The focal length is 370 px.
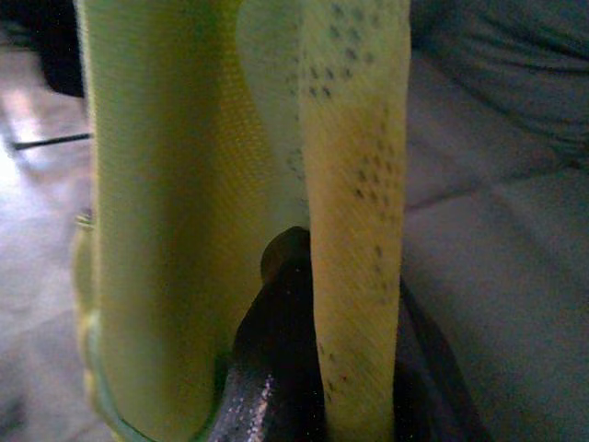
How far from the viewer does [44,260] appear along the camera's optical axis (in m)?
0.92

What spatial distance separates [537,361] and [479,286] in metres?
0.10

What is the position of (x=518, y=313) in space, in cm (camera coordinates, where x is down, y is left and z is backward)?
(11.4, -27.0, -44.3)

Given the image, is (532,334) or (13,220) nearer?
(532,334)

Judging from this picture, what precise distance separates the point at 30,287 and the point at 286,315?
1033mm

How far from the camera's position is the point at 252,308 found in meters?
0.07

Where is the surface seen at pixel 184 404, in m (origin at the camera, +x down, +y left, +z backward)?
(0.048, 0.028, -0.096)

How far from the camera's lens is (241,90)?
77 mm

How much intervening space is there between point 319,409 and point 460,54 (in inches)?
39.10

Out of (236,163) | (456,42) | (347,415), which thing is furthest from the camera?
(456,42)

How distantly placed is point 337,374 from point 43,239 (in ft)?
3.65

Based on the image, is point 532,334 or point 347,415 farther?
point 532,334

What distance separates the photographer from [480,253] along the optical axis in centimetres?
49.9

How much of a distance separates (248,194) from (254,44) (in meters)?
0.04

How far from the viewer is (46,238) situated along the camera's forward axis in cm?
95.9

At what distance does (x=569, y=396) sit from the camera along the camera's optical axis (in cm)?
39.0

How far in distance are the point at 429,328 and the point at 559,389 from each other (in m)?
0.45

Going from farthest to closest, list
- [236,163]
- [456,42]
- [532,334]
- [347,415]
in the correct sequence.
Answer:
1. [456,42]
2. [532,334]
3. [236,163]
4. [347,415]

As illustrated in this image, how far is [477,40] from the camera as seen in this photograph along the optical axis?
0.84 m

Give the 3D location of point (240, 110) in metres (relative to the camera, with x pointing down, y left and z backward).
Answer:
(-0.023, 0.012, -0.080)

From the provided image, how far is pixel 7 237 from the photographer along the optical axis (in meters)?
0.95

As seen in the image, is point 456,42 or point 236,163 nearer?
point 236,163

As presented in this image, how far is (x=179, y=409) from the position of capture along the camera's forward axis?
0.10m
